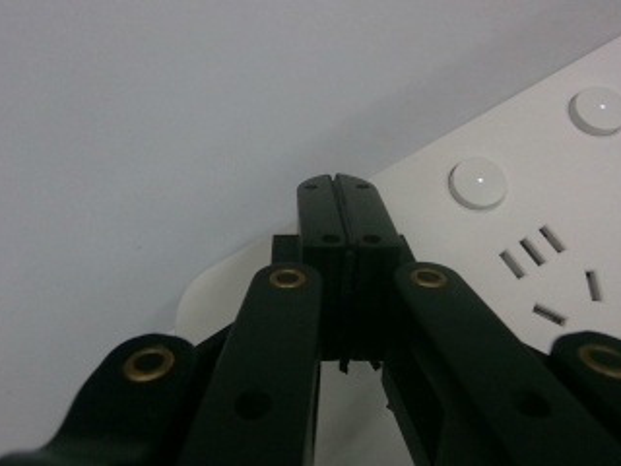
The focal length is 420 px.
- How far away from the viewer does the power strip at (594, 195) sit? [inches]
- Approximately 4.3 in.
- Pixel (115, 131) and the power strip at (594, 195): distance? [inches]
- Approximately 6.4 in.
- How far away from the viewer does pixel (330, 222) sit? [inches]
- Approximately 3.5 in.
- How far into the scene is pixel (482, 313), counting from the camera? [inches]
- Approximately 2.6 in.
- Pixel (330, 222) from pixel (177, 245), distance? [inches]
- Approximately 2.9 in.
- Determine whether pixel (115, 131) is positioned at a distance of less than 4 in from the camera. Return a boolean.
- False
